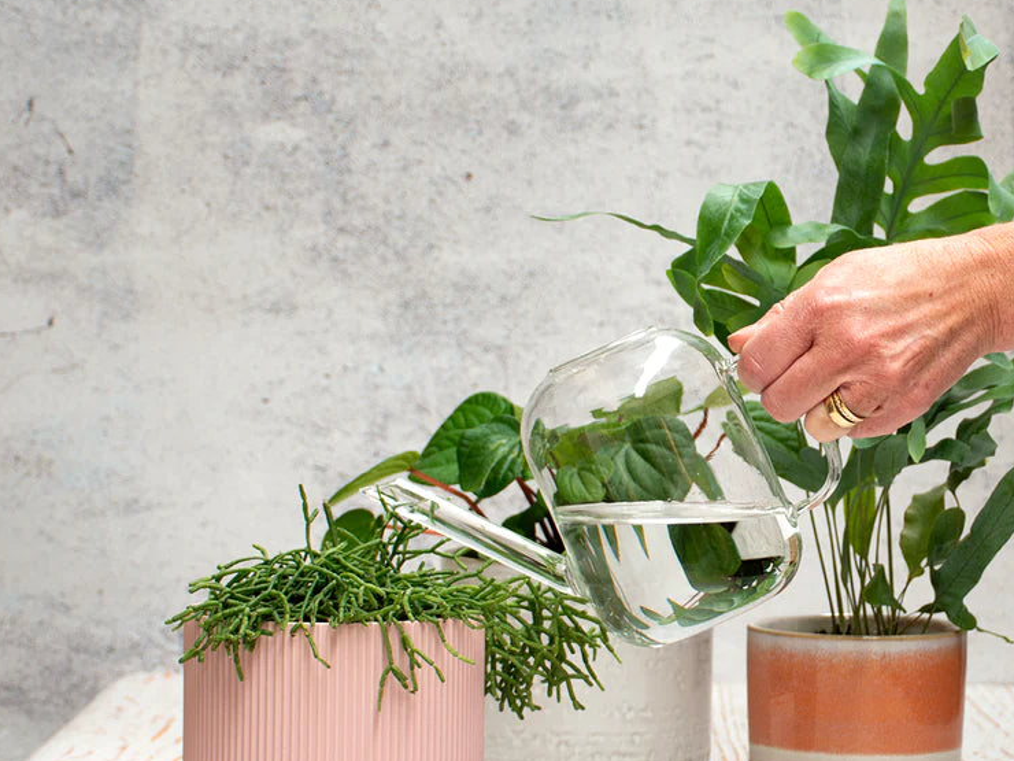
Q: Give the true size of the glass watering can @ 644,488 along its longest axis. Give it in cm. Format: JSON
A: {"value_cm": 19.2}
